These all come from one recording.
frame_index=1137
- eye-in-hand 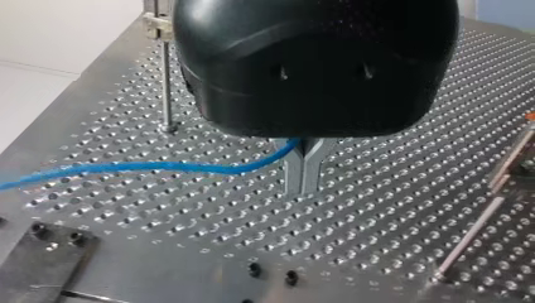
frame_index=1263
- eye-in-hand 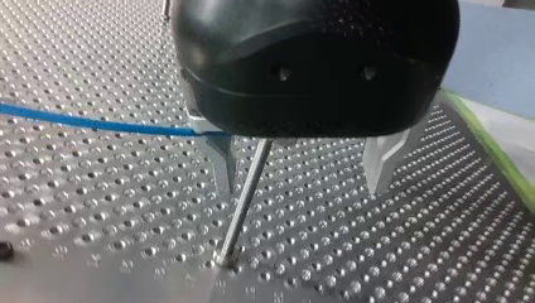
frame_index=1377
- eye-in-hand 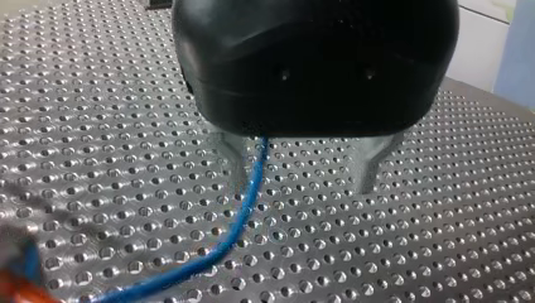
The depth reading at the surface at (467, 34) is 100 centimeters.
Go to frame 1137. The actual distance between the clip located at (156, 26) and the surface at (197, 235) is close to 18 centimeters.
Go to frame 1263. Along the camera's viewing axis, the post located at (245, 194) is 24 centimeters out.
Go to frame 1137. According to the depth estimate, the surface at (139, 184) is 35 centimeters from the camera.
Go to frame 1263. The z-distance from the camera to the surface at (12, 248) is 22 centimeters.
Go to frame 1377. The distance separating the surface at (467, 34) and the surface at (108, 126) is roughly 98 centimeters.
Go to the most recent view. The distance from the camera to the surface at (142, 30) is 48 centimeters.
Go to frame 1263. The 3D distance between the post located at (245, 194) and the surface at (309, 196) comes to 14 centimeters.
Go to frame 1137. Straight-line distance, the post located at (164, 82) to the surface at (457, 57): 51 centimeters.
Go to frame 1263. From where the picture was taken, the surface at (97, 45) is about 48 centimeters away.
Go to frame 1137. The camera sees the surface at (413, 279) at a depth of 32 centimeters.
